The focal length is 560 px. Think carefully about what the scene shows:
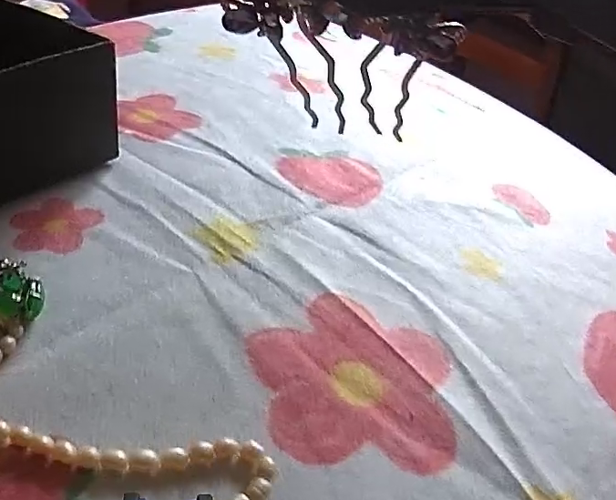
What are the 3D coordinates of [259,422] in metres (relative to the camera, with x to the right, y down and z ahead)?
(-0.013, 0.047, 0.148)

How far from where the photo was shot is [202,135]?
0.27 meters

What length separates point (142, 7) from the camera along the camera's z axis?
179.1 centimetres

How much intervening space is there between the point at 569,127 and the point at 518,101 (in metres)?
0.63

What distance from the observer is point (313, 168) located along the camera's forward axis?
26.1cm

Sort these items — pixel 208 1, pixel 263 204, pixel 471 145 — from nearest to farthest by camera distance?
pixel 263 204 < pixel 471 145 < pixel 208 1

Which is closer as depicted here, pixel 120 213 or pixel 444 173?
pixel 120 213

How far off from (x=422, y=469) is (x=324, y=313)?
62mm

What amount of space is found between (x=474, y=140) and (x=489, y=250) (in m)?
0.12

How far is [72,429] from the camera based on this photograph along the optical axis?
13.3cm

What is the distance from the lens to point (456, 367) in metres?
0.18

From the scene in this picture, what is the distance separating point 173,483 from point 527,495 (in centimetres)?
10.4

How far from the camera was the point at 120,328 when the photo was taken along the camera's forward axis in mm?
164

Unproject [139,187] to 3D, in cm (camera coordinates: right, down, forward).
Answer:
(-6.8, -2.7, 22.5)

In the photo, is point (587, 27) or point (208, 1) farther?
point (208, 1)

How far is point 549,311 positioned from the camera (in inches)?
8.60

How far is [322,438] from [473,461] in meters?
0.05

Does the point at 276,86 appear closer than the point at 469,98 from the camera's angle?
Yes

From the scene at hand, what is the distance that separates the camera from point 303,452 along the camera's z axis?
144 mm

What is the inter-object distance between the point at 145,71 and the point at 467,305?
0.23 m

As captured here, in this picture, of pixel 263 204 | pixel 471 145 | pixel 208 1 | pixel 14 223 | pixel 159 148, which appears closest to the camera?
pixel 14 223

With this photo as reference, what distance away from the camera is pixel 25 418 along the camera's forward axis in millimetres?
132

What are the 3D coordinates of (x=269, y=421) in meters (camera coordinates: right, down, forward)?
(-0.010, 0.047, 0.149)
